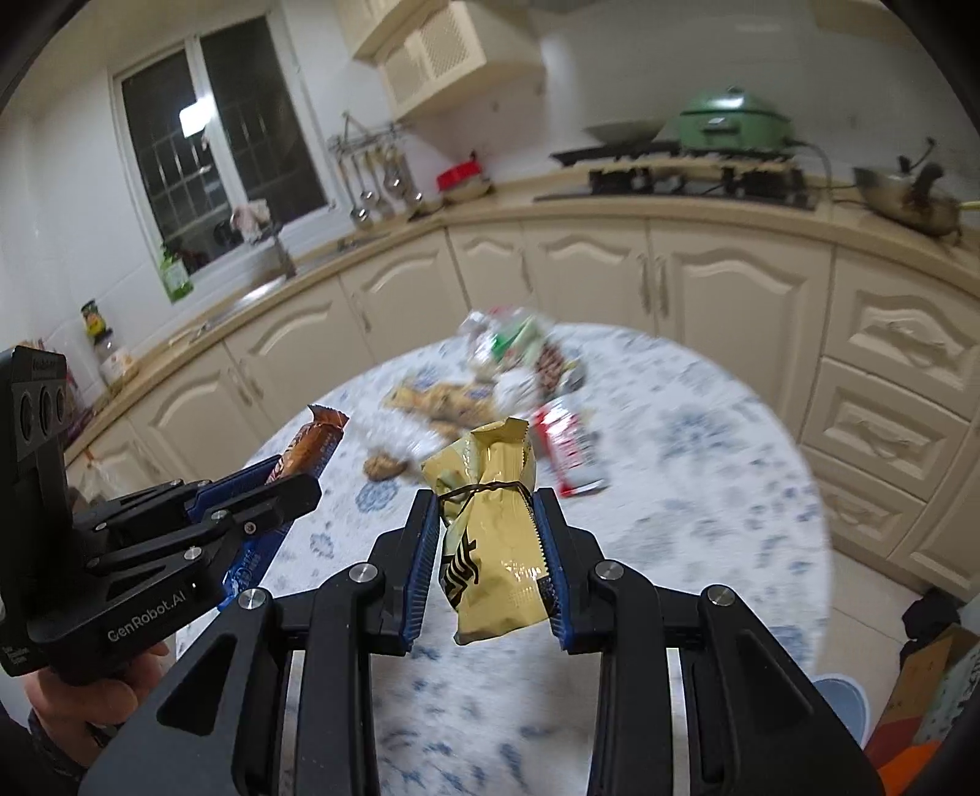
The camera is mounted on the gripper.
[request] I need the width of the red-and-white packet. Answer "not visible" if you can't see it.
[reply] approx. 3.7 cm
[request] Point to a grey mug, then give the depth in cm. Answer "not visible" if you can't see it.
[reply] not visible
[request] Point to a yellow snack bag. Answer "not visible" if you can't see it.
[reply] (441, 401)
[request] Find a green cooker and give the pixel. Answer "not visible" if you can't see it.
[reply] (732, 126)
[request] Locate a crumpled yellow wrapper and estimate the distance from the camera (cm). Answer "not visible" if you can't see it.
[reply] (490, 539), 9.7 cm
